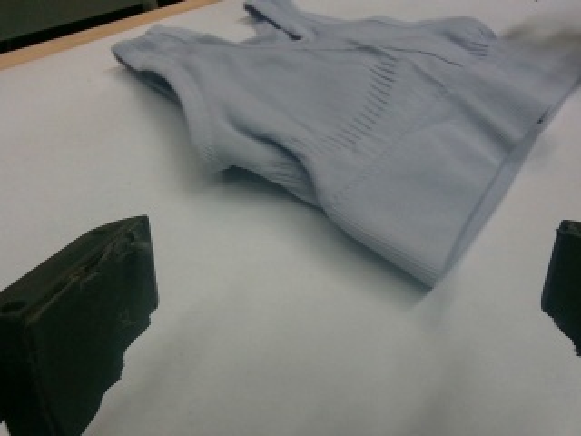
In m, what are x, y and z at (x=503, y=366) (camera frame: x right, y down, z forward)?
(0.083, 0.058, 0.148)

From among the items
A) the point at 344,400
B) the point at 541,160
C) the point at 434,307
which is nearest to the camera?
the point at 344,400

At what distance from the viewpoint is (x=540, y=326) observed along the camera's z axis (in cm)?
15.9

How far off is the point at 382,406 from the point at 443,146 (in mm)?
149

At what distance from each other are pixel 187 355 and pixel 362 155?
12.7 cm

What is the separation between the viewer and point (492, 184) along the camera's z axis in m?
0.223

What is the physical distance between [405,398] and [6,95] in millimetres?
362

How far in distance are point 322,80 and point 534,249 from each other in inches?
6.17

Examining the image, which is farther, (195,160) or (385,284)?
(195,160)

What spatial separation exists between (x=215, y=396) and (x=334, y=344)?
5.0 centimetres

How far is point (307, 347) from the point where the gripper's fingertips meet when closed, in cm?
6.5

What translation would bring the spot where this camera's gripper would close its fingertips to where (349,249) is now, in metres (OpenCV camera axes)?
(0.013, 0.008, 0.082)

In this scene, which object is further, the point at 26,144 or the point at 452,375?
the point at 26,144

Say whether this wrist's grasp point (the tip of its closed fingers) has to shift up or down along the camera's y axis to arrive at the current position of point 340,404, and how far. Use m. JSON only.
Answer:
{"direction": "down", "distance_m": 0.060}

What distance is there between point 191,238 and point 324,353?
91mm

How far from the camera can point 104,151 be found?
0.263 metres

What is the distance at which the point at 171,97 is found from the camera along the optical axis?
12.31 inches

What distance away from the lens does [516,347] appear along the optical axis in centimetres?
15.3

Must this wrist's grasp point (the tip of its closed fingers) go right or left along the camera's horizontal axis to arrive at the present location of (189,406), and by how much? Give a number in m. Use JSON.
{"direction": "left", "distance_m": 0.052}

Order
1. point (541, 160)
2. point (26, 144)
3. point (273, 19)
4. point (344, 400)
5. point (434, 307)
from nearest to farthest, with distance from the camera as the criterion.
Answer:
point (344, 400) → point (434, 307) → point (541, 160) → point (26, 144) → point (273, 19)

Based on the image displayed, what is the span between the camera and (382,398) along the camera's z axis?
14.3 cm

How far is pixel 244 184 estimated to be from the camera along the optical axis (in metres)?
0.234

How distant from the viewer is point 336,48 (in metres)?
0.268

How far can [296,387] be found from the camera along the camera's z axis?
5.80 inches

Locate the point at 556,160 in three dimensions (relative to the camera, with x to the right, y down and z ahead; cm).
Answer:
(16.8, -3.6, 23.8)

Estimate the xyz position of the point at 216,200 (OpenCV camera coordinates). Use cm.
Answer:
(-4.1, -1.0, 22.4)

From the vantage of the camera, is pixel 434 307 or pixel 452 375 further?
pixel 434 307
